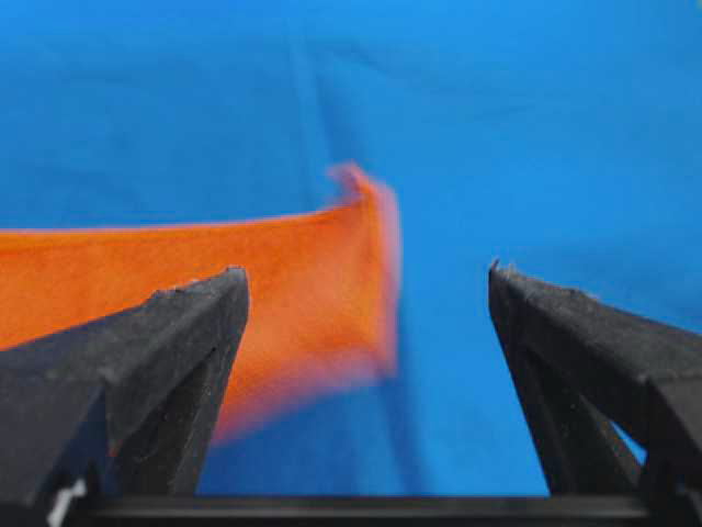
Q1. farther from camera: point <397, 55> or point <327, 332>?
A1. The farther one is point <397, 55>.

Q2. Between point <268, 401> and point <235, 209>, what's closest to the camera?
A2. Point <268, 401>, it seems.

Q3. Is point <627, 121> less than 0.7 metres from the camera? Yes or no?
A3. yes

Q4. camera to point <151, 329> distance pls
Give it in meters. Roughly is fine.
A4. Depth: 0.10 metres.

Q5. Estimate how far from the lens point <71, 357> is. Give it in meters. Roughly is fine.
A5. Somewhere near 0.09 metres.

